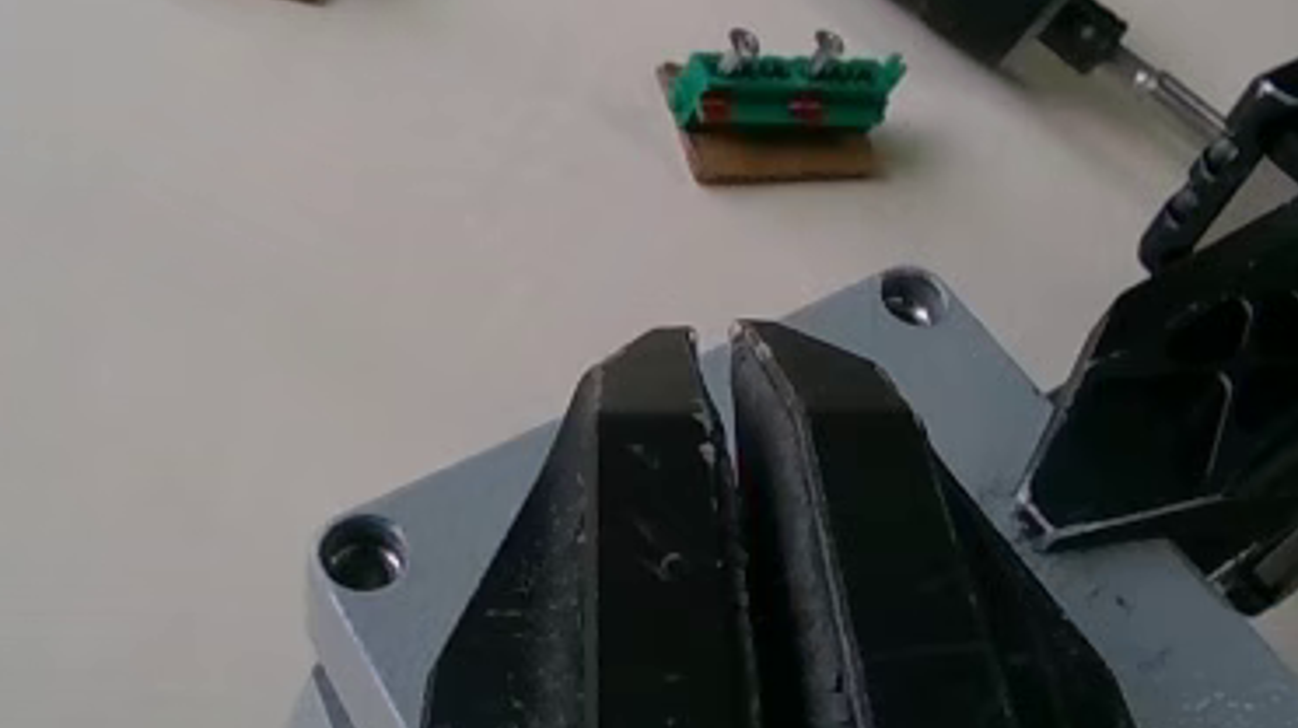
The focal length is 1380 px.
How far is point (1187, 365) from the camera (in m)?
0.147
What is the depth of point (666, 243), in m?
0.249
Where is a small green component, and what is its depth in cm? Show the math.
Pixel: (743, 96)
Opposite edges: (669, 92), (890, 92)
Size in the image = 890 - 669 = 221 px
True size ≈ 4.4 cm
Distance from the camera = focal length × true size / size in the image = 1380 × 4.4 / 221 = 27.5 cm
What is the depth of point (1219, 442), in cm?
14.8
